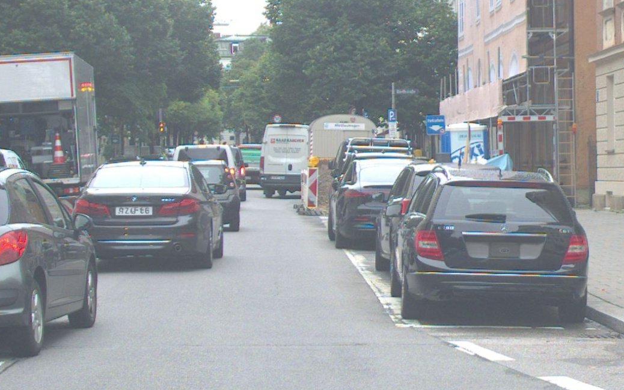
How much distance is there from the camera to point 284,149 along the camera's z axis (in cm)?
7398

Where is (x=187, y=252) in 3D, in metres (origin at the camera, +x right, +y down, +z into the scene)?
(-1.60, 0.74, 26.68)

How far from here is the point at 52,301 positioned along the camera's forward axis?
16.0m

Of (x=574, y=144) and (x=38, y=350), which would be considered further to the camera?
(x=574, y=144)

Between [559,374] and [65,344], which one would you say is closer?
[559,374]

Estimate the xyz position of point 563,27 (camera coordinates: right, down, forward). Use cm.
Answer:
(660, -436, 5380)

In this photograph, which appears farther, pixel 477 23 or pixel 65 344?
pixel 477 23

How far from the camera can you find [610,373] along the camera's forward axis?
582 inches

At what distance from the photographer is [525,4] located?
5825cm

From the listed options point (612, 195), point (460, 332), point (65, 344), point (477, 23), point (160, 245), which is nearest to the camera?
point (65, 344)

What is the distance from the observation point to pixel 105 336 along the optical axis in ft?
58.5

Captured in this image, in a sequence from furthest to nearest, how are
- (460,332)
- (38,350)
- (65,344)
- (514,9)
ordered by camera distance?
(514,9) > (460,332) > (65,344) > (38,350)

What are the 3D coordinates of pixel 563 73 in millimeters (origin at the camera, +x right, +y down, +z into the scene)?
(6835, -3291, 55793)

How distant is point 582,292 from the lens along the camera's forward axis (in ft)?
61.6

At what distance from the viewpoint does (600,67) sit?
54.1m

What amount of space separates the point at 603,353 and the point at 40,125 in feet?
110

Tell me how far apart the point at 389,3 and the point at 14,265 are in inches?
2538

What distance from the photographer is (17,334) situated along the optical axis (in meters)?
15.9

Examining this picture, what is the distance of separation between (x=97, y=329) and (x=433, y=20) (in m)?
62.2

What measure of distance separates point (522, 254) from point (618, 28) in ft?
107

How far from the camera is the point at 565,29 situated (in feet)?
176

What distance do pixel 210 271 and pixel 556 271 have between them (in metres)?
8.64

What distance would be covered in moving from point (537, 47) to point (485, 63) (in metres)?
16.0
